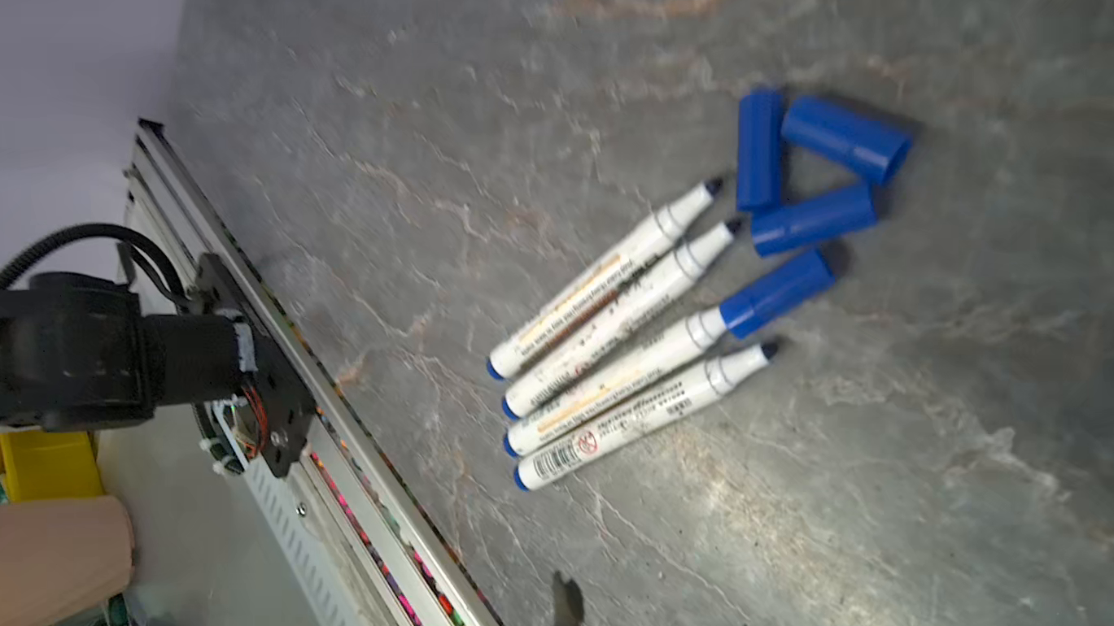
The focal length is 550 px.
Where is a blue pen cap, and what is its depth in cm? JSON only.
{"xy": [859, 142], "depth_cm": 15.7}
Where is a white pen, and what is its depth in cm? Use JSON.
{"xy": [664, 227], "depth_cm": 19.6}
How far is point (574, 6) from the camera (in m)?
0.229
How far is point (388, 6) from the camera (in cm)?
30.6
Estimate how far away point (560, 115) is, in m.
0.236
